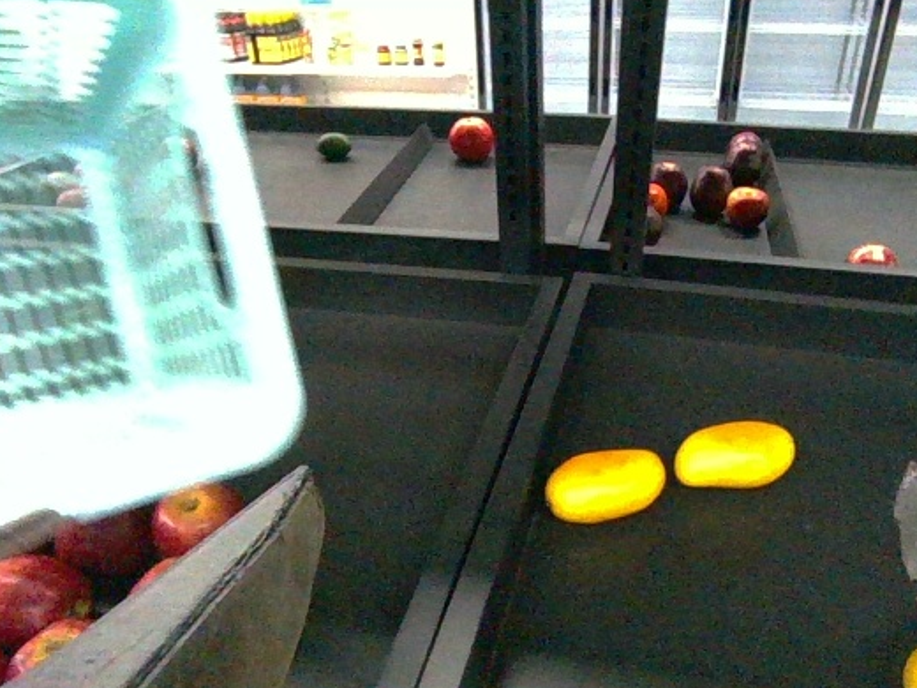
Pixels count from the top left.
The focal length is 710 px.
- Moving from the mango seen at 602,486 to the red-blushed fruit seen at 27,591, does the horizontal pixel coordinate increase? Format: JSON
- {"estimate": "no"}
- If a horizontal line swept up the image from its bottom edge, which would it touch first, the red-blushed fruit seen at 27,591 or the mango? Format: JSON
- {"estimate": "the red-blushed fruit"}
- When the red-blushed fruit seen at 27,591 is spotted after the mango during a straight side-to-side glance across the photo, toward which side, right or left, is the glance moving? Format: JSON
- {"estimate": "left"}
